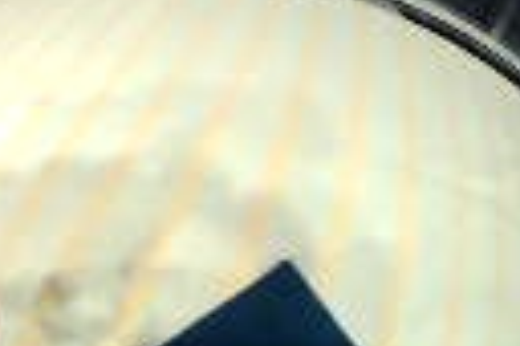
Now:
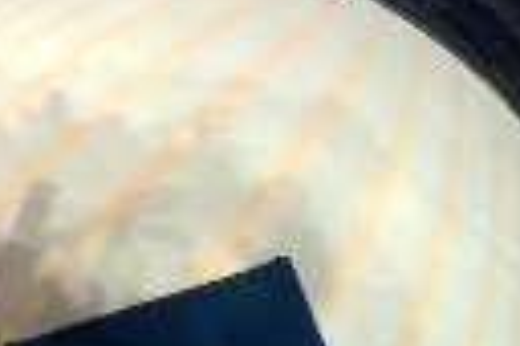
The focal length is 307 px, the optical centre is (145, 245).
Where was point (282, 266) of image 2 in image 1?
[287, 268]
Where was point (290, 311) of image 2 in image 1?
[300, 296]
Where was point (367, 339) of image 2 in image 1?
[365, 299]
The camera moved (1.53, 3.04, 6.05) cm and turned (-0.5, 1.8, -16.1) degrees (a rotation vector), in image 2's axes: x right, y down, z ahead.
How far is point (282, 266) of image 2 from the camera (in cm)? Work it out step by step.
Same point in image 1: (287, 268)
Lens distortion: too large to triangulate
Depth ≈ 16.5 cm
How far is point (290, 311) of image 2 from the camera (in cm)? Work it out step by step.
Same point in image 1: (300, 296)
Lens distortion: too large to triangulate
Depth ≈ 15.6 cm
